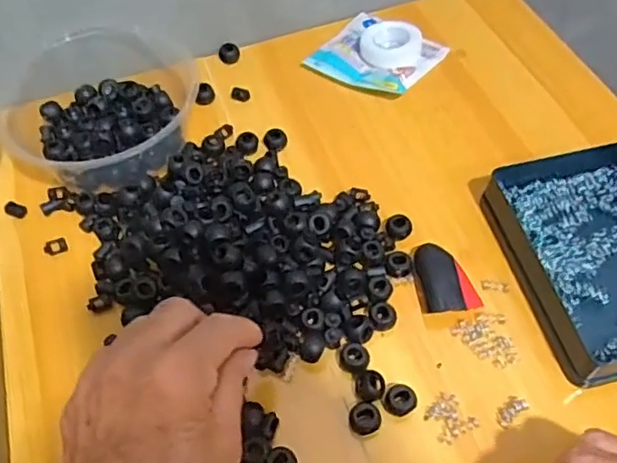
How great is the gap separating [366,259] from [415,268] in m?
0.03

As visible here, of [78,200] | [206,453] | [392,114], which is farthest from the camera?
[392,114]

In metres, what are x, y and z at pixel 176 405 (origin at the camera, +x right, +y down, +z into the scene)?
(-0.054, 0.071, 0.244)

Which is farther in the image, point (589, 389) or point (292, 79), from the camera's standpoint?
point (292, 79)

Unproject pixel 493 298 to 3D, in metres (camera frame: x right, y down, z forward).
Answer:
(0.119, 0.043, 0.382)

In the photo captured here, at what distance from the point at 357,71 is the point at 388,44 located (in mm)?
42

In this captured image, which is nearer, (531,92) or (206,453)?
(206,453)

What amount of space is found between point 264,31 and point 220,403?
363mm

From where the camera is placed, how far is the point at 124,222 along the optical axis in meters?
0.41

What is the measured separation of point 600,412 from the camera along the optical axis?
1.103ft

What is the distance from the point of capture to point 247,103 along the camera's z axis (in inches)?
19.41

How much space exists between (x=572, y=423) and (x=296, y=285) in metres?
0.17

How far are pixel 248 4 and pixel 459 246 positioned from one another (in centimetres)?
27.9

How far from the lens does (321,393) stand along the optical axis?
1.157 ft

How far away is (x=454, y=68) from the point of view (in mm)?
503

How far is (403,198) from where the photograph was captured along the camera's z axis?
433 millimetres

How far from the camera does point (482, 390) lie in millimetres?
349

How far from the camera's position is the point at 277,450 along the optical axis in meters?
0.32

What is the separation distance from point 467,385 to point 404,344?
0.04 meters

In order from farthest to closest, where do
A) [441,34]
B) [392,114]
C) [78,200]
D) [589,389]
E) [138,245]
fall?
[441,34]
[392,114]
[78,200]
[138,245]
[589,389]

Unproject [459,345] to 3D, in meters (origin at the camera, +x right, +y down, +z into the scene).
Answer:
(0.092, 0.070, 0.365)

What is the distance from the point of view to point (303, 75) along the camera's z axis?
0.51 metres
